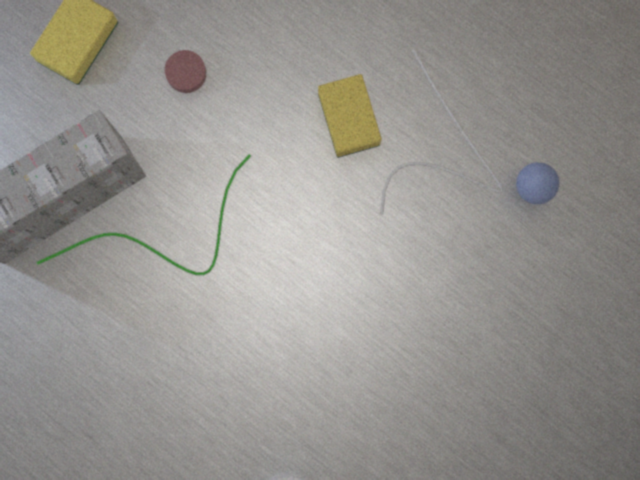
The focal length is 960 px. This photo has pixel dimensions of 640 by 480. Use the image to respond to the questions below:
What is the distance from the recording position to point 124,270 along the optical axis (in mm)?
1295

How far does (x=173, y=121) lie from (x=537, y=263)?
53.3 centimetres

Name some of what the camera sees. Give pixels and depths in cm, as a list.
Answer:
- sponge (349,115): 128.9 cm
- ball (537,183): 125.8 cm

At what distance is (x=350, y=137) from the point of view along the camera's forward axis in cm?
128.5

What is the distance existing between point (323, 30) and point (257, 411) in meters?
0.531

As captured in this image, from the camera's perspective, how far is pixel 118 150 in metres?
1.174

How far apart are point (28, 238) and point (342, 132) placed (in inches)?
17.11

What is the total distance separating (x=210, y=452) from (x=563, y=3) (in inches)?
30.91

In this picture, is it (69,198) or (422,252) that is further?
(422,252)

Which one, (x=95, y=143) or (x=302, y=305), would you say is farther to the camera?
(x=302, y=305)

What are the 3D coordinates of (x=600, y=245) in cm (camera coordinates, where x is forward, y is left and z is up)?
(130.4, -38.0, -0.7)

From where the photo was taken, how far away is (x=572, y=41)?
4.402 ft

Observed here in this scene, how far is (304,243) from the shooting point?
1301 millimetres

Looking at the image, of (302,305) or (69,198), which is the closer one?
(69,198)

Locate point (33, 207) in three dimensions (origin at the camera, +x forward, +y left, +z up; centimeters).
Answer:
(116.3, 34.7, 3.9)

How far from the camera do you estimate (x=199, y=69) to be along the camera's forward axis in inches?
51.69

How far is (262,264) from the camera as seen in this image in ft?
4.255

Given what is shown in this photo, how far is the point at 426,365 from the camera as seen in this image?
4.202ft
